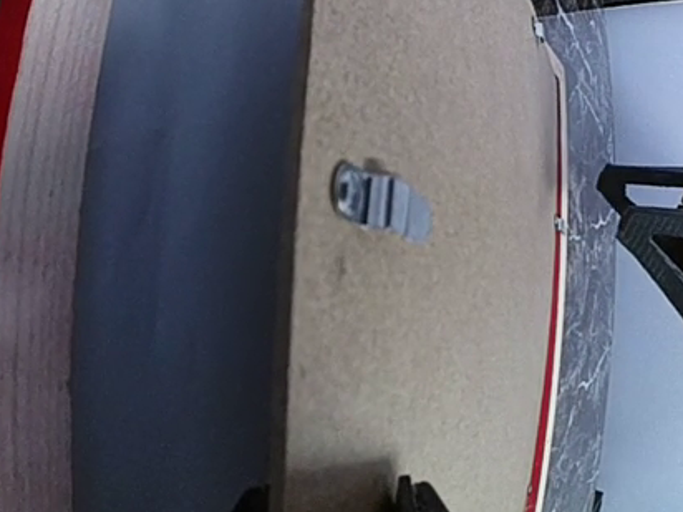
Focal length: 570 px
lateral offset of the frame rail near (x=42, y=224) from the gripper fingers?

left: 0.054 metres

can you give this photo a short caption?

metal clip on a brown board

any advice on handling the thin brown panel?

hold it by the edges and don't bend it

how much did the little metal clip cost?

can't tell from a photo

